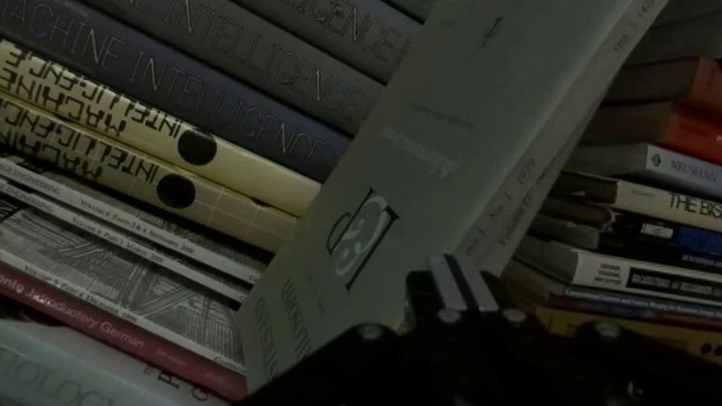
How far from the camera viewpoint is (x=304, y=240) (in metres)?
0.31

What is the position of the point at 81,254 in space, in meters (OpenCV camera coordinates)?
(-0.165, 0.031, 0.318)

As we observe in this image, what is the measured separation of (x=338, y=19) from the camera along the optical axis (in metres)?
0.33

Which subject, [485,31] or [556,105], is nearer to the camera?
[556,105]

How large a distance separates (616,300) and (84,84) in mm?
389

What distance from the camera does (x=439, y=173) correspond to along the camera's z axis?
8.52 inches

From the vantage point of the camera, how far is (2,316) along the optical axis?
0.28m

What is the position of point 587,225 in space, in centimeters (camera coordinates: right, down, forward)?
(17.1, 1.8, 41.7)

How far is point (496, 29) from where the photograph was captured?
233 mm

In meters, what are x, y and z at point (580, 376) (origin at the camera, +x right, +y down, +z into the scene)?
(0.040, 0.032, 0.099)

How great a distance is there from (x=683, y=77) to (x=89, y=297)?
1.366ft

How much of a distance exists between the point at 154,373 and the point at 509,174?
242 mm

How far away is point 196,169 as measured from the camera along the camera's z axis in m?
0.34

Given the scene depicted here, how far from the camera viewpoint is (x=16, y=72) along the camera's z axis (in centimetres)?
31.3

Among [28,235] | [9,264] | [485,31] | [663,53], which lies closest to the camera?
[485,31]

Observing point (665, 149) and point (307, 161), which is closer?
point (307, 161)

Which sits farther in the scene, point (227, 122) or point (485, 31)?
point (227, 122)

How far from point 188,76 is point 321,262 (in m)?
0.15

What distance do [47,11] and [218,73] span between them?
0.10 meters

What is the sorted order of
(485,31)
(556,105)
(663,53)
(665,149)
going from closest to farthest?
(556,105) → (485,31) → (665,149) → (663,53)

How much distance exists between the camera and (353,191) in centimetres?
28.0

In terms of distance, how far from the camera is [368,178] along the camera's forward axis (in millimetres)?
273

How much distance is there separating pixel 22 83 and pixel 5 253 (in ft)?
0.34
